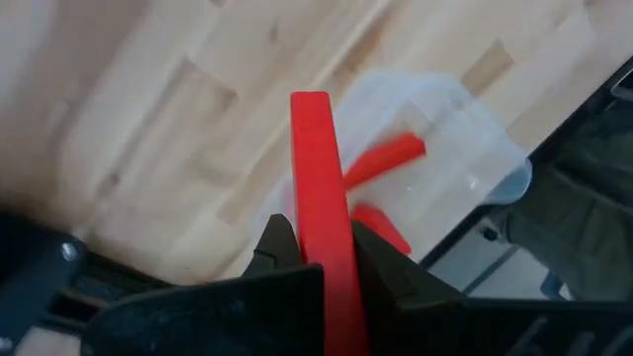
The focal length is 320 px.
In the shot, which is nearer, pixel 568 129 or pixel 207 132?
pixel 207 132

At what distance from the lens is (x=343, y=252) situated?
9.0 centimetres

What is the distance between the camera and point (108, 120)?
22.4 cm

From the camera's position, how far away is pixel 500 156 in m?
0.334

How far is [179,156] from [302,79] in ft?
0.369

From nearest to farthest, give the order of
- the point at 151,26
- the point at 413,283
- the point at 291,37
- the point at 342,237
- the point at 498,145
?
the point at 413,283, the point at 342,237, the point at 151,26, the point at 291,37, the point at 498,145

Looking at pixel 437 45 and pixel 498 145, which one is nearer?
pixel 437 45

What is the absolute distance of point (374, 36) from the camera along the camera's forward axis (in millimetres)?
244

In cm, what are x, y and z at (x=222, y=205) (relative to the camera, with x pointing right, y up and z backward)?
(-8.4, -2.1, -27.9)

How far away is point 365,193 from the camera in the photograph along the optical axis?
12.25 inches

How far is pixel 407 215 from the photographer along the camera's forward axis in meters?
0.339

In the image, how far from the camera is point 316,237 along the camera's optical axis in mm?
93

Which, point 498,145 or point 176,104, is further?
point 498,145

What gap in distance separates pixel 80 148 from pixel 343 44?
0.207 meters

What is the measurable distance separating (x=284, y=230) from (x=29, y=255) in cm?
24.8

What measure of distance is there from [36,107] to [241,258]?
19.6 cm

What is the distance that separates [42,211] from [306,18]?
0.246m

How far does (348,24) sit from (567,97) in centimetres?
24.6

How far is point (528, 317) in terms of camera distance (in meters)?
0.039

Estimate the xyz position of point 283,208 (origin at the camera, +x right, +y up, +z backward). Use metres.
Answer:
(-0.032, -0.025, -0.296)

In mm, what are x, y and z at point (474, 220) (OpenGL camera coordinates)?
(181, -46, -371)

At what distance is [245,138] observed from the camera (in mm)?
256

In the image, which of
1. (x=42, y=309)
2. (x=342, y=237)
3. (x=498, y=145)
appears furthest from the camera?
(x=498, y=145)
